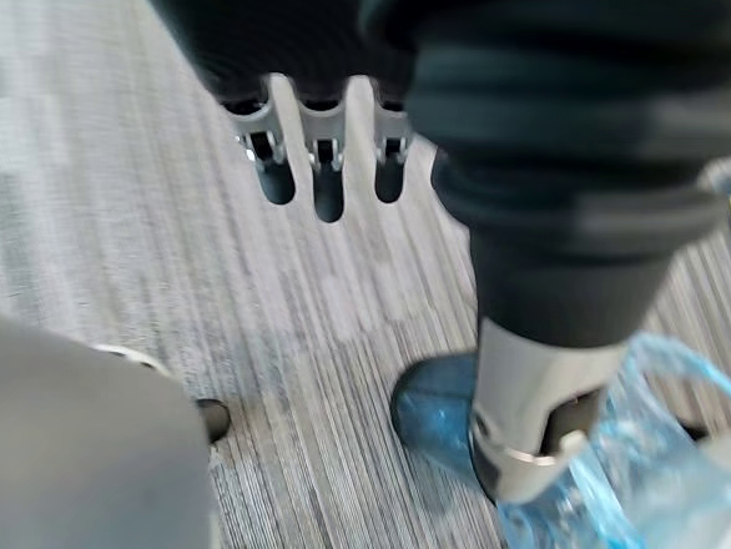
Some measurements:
### How far back is the blue bag seen at (638, 471) relative to point (35, 542), as seen by the camera? Use cm. Use a full sentence.
Relative to point (35, 542), the blue bag seen at (638, 471) is further back by 29.9 centimeters.

### Distance from point (35, 542) to the blue bag seen at (638, 471)? Use cm. Use a full sentence.
Between the blue bag seen at (638, 471) and point (35, 542), the distance is 53.7 centimeters.

### Give me the range from the camera to point (19, 335). Use cm. Use a full sentence.
Along the camera's viewing axis, point (19, 335) is 17.3 centimeters out.

### Check whether point (489, 374) lies at a greater depth than point (266, 141).
no

### I'd like the distance from the camera to point (262, 347). Use cm. Use a full sentence.
Point (262, 347) has a depth from the camera of 56.2 centimeters.

### Measure how far point (266, 141) and point (489, 374) are from each other. Use cm. Use a full sentence.
As the crow flies, point (266, 141) to point (489, 374) is 11.4 centimeters.

### How far does point (262, 347) sit from point (188, 377)? Use cm. Use a full sentence.
Measured in 3D, the distance from point (188, 377) to point (262, 347) is 10.4 centimeters.

### Tell me how far into the scene point (188, 377) sits, measured from the camera. Use cm. Use a full sentence.
The picture puts point (188, 377) at a depth of 51.7 centimeters.

